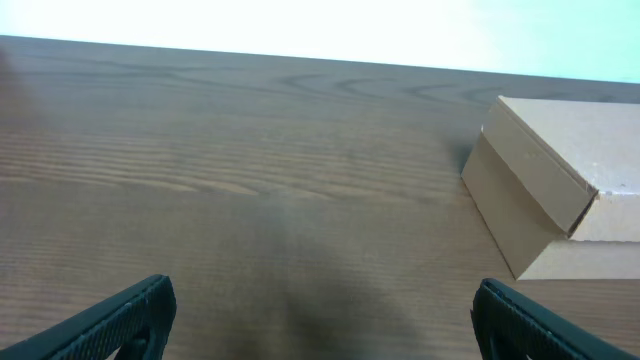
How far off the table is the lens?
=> 233 millimeters
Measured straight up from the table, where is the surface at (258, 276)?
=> 0 millimeters
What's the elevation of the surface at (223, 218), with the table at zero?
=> 0 millimeters
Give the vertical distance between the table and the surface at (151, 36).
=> 19 millimeters
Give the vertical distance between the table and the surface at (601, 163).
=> 107 millimeters
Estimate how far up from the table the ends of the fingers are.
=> 144 millimeters
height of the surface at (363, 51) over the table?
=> 19 millimeters
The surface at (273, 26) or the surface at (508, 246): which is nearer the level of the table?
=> the surface at (508, 246)
